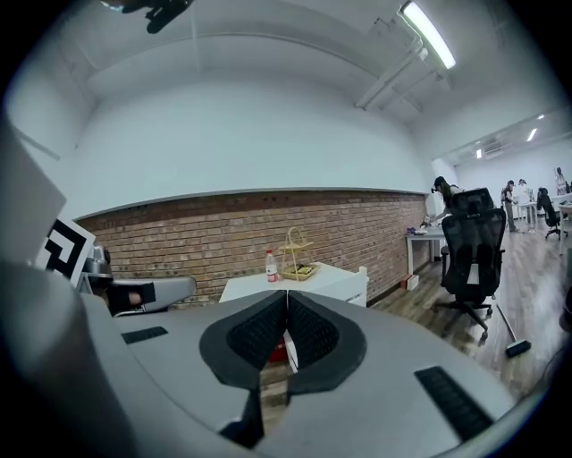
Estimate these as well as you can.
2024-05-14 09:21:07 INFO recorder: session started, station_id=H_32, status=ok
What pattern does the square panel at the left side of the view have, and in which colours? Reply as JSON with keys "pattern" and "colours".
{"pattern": "blocky geometric marker", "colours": ["black", "white"]}
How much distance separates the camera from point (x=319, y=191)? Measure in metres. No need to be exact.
1.3 meters
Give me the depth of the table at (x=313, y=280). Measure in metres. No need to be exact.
0.8 meters
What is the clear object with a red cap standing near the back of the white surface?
A bottle
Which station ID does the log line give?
H_32
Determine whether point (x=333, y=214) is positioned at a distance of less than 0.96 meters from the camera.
no
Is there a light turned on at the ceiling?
Yes, it's lit.
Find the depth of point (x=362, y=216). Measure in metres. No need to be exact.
1.4 meters
